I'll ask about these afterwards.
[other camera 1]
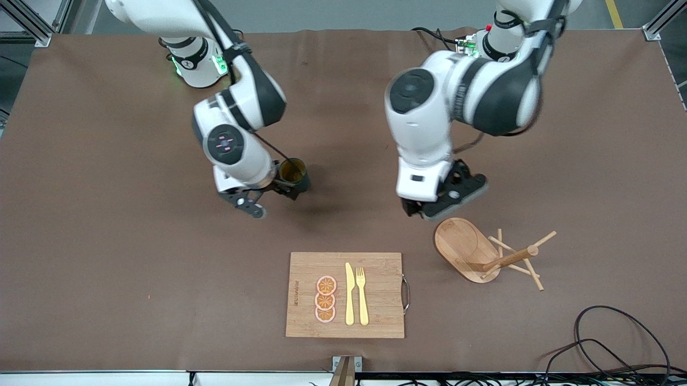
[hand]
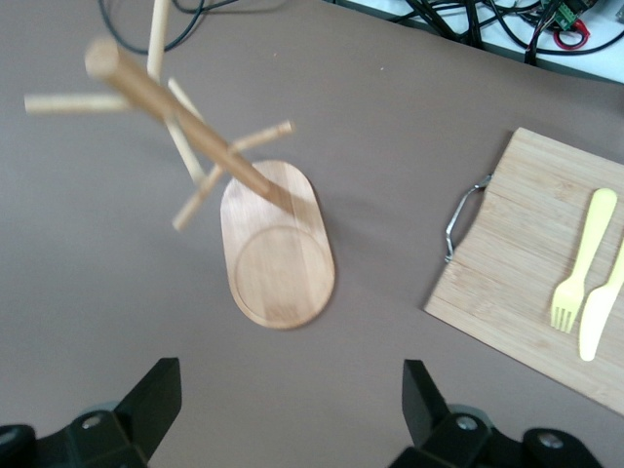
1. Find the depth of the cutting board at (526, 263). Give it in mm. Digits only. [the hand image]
409
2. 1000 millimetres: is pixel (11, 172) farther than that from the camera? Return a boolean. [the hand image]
False
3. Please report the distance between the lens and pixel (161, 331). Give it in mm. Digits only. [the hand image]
508
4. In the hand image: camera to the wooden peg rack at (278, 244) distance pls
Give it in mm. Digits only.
481
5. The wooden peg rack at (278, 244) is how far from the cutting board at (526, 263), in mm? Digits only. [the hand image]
288
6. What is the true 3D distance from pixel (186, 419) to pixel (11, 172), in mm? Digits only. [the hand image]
490
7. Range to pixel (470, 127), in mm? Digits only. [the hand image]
461
